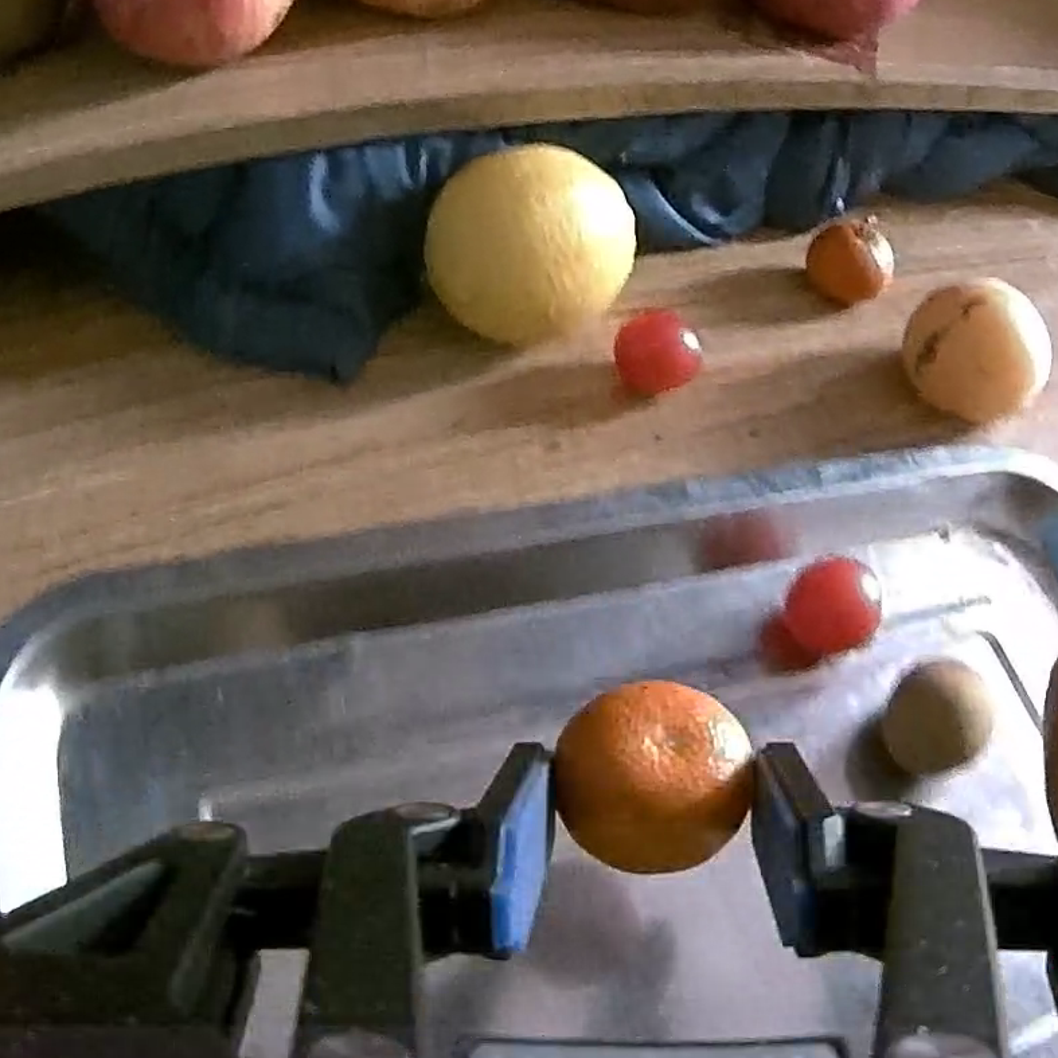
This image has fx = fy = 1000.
### If the camera pans right, will the metal tray at (309, 684) drift toward the middle of the frame?
No

### If the robot was trying to centre the metal tray at (309, 684), did its aim overshoot to the right?
Yes

